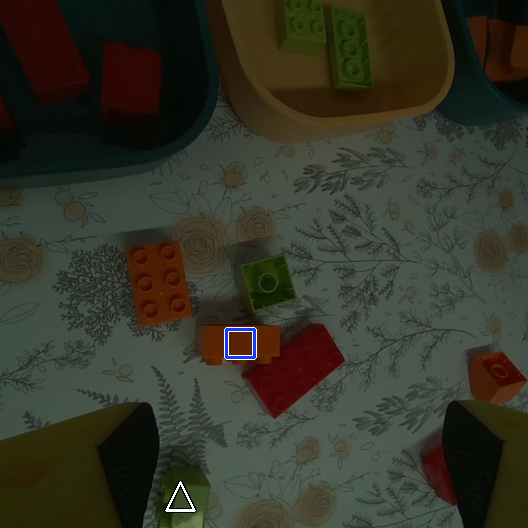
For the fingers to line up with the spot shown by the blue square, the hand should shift 3.3 cm to the left.
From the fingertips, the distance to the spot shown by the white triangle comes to 18.2 cm.
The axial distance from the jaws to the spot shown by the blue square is 14.2 cm.
